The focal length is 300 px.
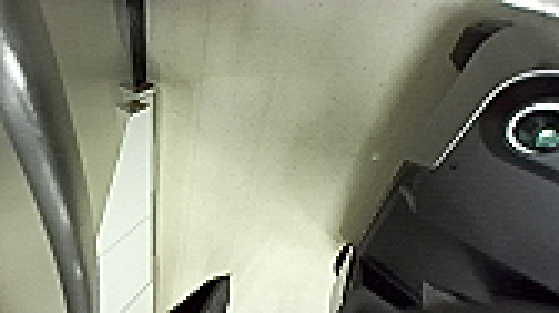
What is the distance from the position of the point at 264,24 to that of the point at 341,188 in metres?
0.442

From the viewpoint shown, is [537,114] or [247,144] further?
[247,144]

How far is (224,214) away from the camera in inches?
42.01

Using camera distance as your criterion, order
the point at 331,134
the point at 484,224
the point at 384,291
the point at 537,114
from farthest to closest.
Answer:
the point at 331,134, the point at 384,291, the point at 484,224, the point at 537,114

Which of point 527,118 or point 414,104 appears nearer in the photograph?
point 527,118

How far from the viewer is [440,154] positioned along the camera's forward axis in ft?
1.163

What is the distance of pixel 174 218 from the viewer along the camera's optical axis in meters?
1.199

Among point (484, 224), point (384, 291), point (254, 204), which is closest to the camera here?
point (484, 224)

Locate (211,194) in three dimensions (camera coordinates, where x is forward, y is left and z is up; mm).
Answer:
(1041, 233, -133)

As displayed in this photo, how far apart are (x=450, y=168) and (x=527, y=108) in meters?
0.102

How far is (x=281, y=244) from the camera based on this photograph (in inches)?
39.28

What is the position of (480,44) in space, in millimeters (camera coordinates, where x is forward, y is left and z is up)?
(377, -253, 140)

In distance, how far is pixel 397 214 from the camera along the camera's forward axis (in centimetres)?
47.9

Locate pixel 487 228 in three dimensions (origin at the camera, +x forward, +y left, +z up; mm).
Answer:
(381, -264, -91)

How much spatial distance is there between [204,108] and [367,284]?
0.616 meters

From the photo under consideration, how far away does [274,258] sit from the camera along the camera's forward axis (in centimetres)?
104.5

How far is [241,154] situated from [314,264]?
0.423 metres

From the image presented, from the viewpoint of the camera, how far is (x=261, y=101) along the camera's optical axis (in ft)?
2.556

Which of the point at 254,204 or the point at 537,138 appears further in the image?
the point at 254,204

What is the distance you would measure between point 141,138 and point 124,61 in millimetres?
235

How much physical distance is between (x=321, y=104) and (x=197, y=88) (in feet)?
1.173

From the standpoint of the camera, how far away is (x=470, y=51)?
403mm

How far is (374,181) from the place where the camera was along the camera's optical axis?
0.725 m
